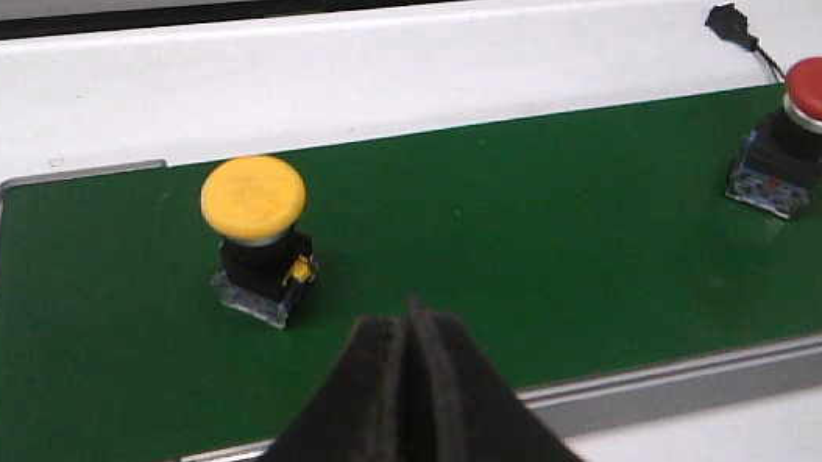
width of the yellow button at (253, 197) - 3.7 centimeters
